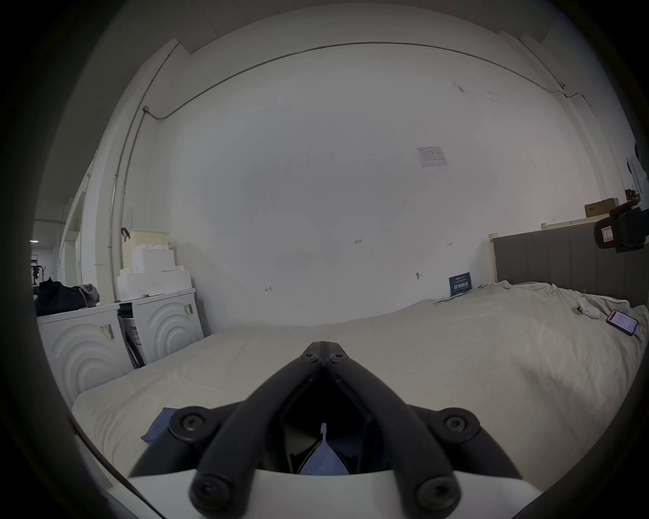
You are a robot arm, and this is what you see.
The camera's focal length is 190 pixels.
The surface at 441,368 appears at a camera distance of 0.42 m.
The surface at 199,172 appears at a camera distance of 1.35 m.
The surface at 265,365 appears at a camera distance of 0.65 m.
The surface at 426,377 appears at a camera distance of 0.40 m.
